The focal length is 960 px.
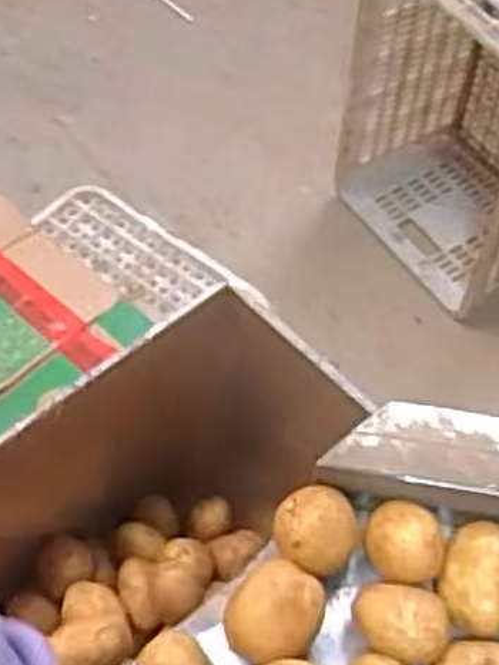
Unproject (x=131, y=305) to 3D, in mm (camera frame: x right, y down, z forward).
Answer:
(-133, -33, 1099)

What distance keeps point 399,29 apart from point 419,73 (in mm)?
150

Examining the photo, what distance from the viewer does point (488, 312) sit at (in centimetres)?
167.9

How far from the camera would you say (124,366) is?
73.3 centimetres

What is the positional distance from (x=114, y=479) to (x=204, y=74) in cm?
144.3

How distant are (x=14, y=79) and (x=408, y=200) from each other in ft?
2.860

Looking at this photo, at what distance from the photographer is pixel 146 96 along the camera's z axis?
2.025 metres

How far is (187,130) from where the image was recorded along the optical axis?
1979 millimetres

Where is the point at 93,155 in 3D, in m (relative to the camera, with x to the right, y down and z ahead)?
(-0.300, -0.343, 1.836)

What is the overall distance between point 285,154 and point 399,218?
0.298 metres

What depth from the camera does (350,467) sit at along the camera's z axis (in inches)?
22.30

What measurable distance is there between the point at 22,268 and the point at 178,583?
52.8cm

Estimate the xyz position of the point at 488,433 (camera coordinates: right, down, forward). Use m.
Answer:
(0.143, 0.060, 0.572)

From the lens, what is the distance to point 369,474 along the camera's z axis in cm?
56.7

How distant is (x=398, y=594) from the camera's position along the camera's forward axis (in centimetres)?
54.4

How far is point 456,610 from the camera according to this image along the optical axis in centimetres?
54.7

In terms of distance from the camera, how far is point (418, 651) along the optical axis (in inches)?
20.70

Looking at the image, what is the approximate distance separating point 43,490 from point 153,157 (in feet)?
3.889
